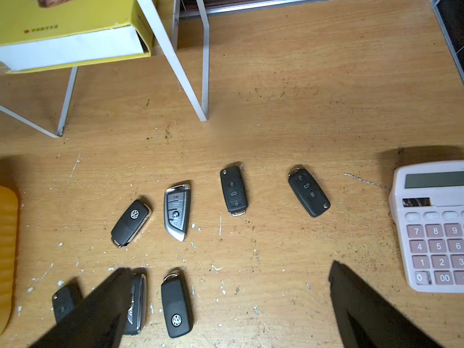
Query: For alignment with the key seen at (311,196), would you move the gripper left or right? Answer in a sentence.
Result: Compared with the jaws, the key seen at (311,196) is off to the right.
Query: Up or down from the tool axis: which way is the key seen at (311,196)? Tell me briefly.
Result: Shift down.
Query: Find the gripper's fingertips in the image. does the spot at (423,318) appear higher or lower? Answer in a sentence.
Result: In the image, the spot at (423,318) appears lower than the gripper's fingertips.
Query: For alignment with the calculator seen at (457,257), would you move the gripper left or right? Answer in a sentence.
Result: Compared with the jaws, the calculator seen at (457,257) is off to the right.
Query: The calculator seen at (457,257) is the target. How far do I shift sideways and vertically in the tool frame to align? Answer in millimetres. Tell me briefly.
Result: Move 276 mm to the right and 127 mm down.
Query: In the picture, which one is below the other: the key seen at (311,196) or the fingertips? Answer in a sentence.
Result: The fingertips appear below the key seen at (311,196) in the picture.
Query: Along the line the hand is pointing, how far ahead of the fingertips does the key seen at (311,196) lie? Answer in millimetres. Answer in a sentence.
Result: The remaining forward travel before the fingers are even with the key seen at (311,196) is 184 mm.
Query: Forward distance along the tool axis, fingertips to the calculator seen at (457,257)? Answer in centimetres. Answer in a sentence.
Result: The fingertips would draw even with the calculator seen at (457,257) after a forward move of 11.6 cm.
